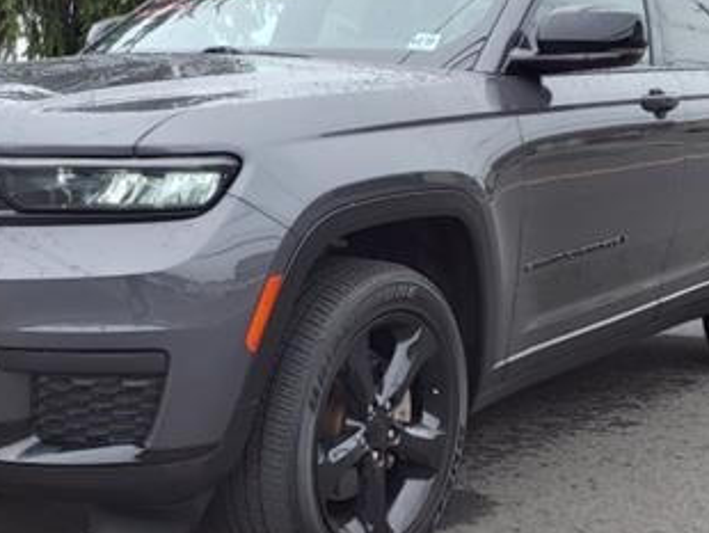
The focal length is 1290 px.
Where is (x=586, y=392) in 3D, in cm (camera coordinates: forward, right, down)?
(546, 96, 52)

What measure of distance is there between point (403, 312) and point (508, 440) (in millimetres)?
1655

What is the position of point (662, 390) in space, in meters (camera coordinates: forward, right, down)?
(5.50, 1.28, 0.52)

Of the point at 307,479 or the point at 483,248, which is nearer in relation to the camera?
the point at 307,479

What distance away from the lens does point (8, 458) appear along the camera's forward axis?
2.62 metres

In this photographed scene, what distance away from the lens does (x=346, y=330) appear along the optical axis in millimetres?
2960

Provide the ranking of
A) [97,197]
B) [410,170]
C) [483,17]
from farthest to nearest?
[483,17] > [410,170] > [97,197]

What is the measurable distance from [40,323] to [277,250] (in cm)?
53

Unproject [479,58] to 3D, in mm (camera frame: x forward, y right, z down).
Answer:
(3604, 343, -577)

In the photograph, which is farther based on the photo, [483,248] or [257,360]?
[483,248]

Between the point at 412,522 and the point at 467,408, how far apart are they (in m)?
0.36

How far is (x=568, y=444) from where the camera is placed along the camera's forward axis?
183 inches

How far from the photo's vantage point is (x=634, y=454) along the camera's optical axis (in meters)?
4.56

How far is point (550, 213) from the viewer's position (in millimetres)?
3776

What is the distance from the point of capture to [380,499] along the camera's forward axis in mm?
3235

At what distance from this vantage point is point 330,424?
10.1ft

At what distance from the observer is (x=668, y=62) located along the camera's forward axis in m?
4.63

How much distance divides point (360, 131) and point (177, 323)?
74 centimetres

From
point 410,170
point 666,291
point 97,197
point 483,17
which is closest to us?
point 97,197

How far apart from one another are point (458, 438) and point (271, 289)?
3.11 feet

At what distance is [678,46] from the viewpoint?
474cm

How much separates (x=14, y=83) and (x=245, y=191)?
80cm
